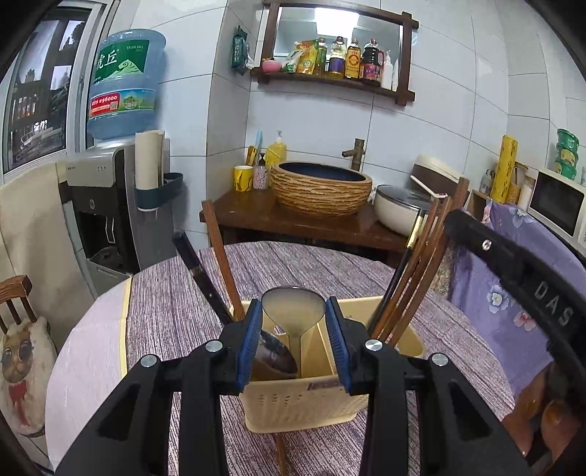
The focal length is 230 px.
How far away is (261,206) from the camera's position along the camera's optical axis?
81.4 centimetres

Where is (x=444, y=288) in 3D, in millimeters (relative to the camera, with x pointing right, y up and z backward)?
(551, -155, -679)

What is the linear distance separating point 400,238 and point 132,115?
0.970m

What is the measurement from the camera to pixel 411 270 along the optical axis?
17.5 centimetres

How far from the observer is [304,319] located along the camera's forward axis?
12.2 centimetres

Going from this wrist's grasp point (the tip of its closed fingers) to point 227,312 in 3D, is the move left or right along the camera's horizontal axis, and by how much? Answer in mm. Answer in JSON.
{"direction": "left", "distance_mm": 40}

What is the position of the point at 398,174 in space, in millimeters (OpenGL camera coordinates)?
(531, 364, -1011)

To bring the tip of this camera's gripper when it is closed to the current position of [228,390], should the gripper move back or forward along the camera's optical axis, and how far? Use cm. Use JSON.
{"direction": "back", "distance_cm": 6.5}

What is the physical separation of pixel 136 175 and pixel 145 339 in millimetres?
483

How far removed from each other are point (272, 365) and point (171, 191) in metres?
0.676

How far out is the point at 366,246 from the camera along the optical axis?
736 mm

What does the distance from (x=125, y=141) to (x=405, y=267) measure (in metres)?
0.778

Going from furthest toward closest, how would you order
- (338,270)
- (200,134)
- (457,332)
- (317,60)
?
(317,60) → (200,134) → (338,270) → (457,332)

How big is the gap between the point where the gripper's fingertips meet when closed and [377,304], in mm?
99

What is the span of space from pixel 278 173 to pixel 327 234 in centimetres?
26.1

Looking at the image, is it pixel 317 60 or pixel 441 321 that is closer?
pixel 441 321

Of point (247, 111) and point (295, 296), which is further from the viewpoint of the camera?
point (247, 111)

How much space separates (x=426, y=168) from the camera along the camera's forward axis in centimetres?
79.4

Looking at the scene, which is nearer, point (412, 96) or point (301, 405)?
point (301, 405)

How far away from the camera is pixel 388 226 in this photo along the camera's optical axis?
28.60 inches

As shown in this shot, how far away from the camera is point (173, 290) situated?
370 millimetres

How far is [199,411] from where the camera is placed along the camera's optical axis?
0.156 ft

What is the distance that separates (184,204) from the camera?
784 mm

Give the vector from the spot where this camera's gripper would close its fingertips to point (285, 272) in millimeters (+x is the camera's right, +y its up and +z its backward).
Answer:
(-17, -20, -338)

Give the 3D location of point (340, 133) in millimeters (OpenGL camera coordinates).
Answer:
(223, 539, -958)

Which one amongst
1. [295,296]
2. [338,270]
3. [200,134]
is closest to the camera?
[295,296]

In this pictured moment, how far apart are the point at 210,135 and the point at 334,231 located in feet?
1.775
